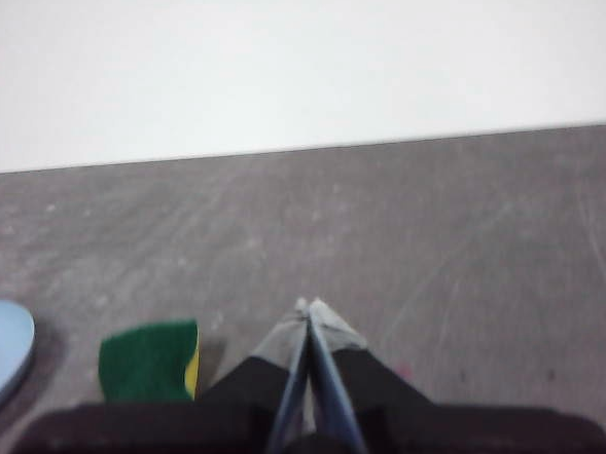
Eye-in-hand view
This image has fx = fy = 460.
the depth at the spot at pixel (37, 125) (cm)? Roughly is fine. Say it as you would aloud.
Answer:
Eighty-six centimetres.
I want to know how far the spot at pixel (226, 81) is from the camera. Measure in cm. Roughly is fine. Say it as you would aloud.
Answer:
Seventy-six centimetres.
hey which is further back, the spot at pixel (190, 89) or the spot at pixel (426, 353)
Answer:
The spot at pixel (190, 89).
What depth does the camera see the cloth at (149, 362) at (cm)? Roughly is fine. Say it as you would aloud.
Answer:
Thirty centimetres.
